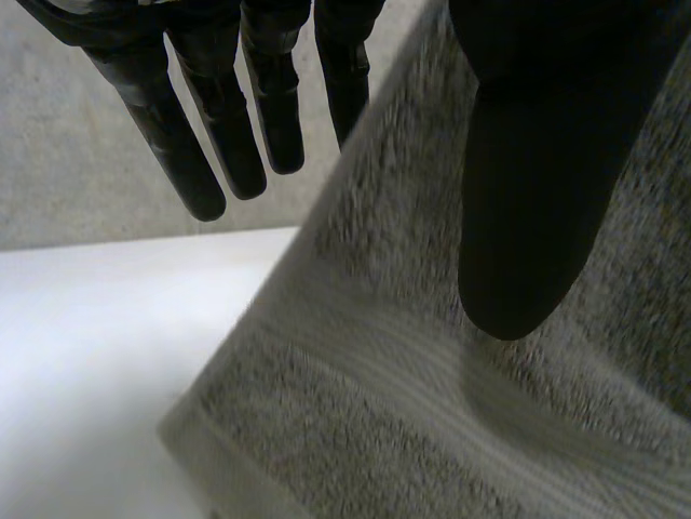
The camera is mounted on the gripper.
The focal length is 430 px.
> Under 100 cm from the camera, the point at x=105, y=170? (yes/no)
Yes
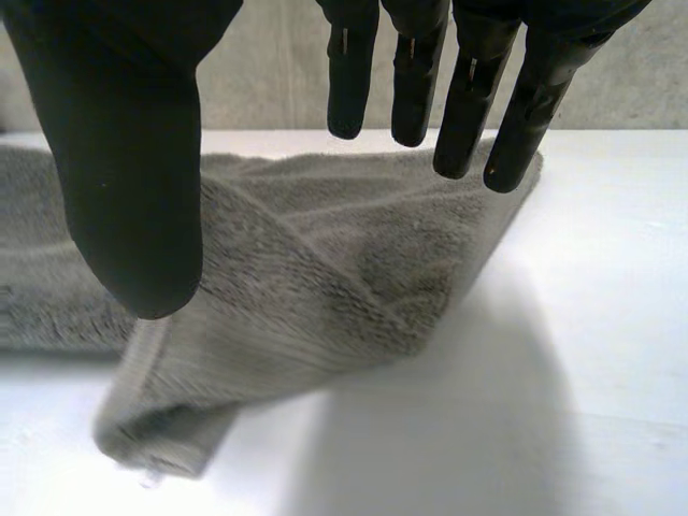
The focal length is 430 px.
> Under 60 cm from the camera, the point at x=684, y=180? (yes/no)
Yes
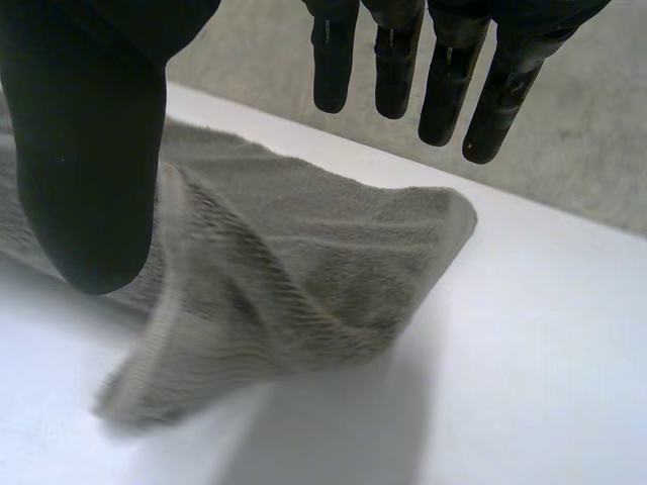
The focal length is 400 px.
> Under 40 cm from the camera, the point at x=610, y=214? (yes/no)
No
